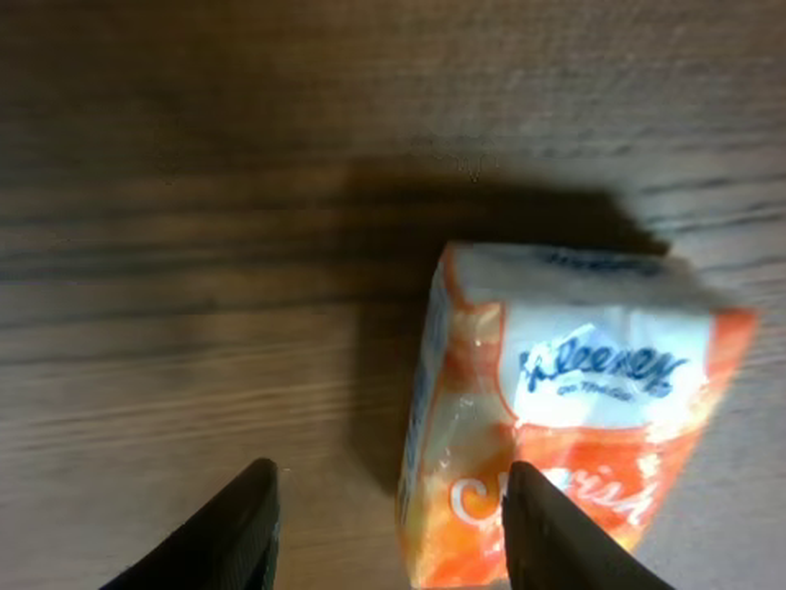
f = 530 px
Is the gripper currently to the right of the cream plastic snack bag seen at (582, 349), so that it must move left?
Nope
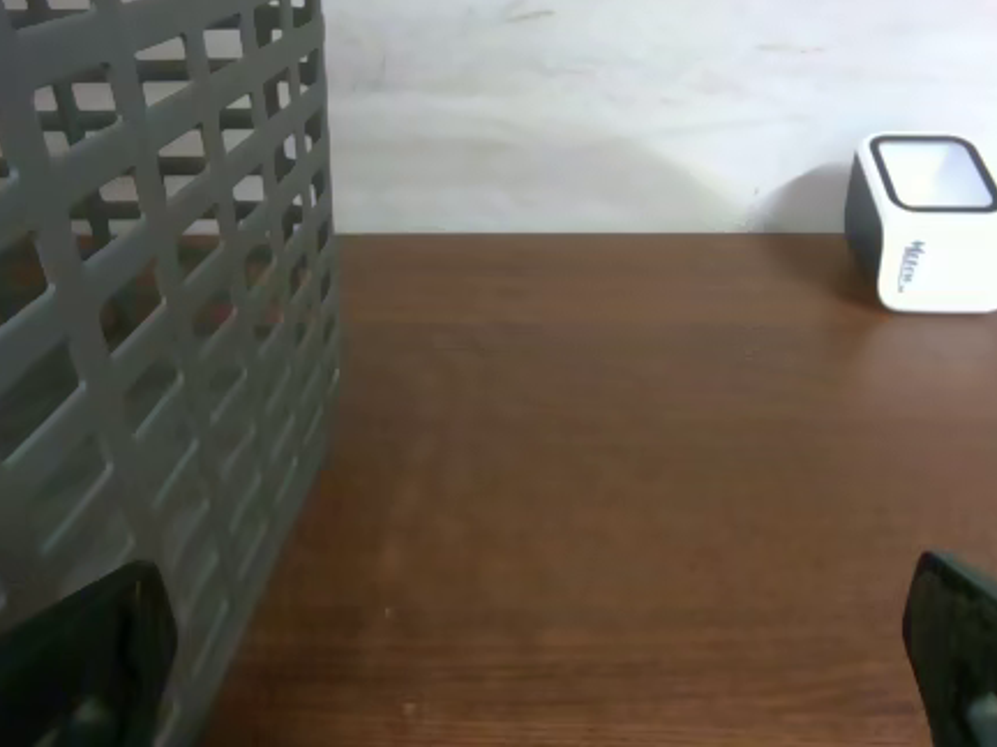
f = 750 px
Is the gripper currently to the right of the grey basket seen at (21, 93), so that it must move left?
Yep
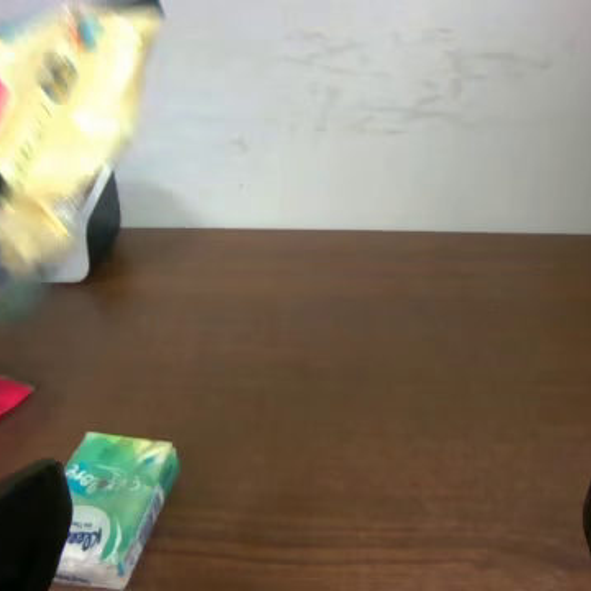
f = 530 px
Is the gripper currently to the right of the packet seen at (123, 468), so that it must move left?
Yep
